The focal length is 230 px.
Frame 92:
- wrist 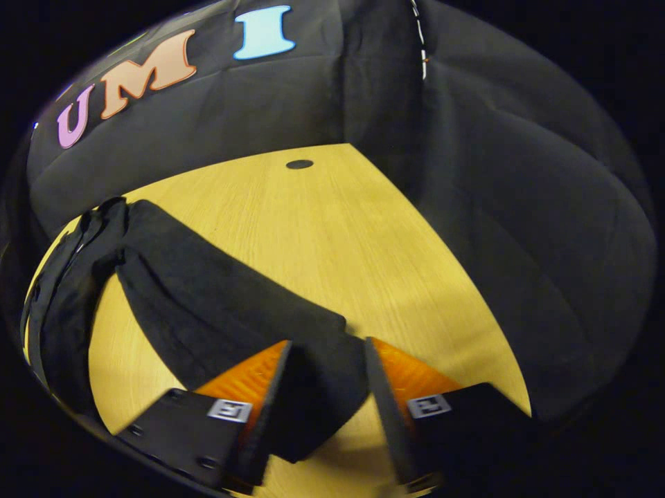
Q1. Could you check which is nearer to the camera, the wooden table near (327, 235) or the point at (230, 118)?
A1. the wooden table near (327, 235)

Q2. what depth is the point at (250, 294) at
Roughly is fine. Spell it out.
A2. one hundred ninety-six millimetres

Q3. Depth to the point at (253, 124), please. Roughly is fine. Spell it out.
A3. five hundred sixteen millimetres

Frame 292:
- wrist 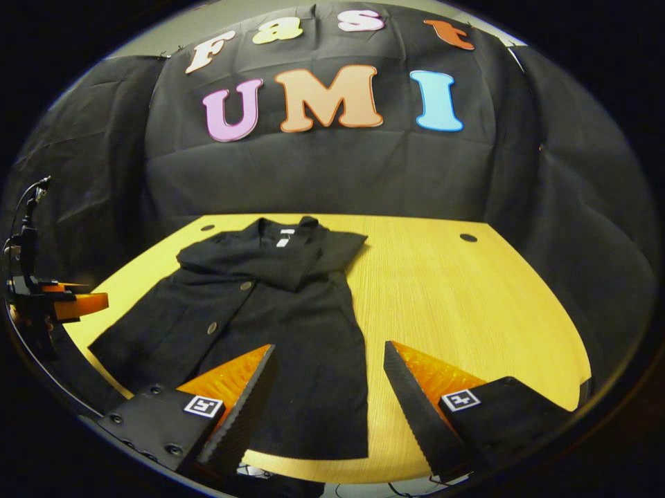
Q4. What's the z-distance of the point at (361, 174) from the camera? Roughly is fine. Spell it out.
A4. seven hundred seventy-one millimetres

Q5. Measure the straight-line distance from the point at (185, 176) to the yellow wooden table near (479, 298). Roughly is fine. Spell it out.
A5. one thousand two hundred two millimetres

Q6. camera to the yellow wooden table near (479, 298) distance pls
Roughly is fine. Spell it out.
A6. three hundred forty-nine millimetres

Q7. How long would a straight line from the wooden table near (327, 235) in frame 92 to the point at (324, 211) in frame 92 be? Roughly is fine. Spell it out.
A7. fifty-nine millimetres

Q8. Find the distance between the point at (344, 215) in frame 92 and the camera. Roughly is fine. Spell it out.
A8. two hundred ninety-six millimetres

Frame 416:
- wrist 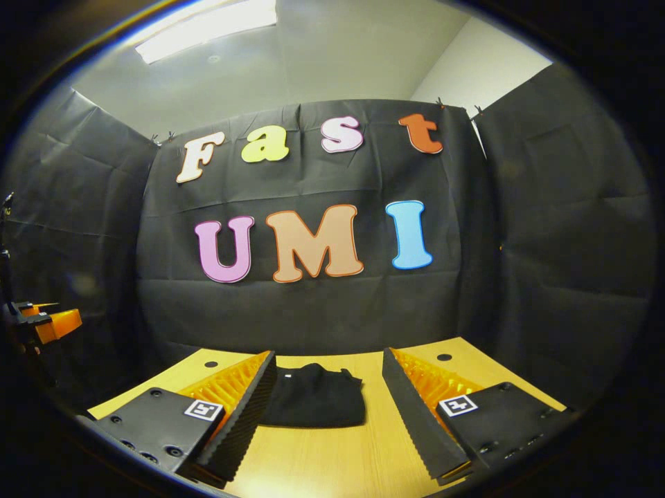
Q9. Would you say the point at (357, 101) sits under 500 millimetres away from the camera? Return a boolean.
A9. false

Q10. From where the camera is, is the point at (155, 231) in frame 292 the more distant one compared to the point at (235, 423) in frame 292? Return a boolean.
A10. true

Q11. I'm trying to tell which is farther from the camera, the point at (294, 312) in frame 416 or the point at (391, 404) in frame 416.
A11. the point at (294, 312) in frame 416

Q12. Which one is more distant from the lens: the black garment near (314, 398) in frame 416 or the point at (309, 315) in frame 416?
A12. the point at (309, 315) in frame 416

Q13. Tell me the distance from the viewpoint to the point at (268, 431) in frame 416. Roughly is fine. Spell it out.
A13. three hundred thirty-nine millimetres

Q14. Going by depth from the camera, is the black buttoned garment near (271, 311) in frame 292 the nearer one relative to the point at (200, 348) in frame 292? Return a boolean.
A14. false

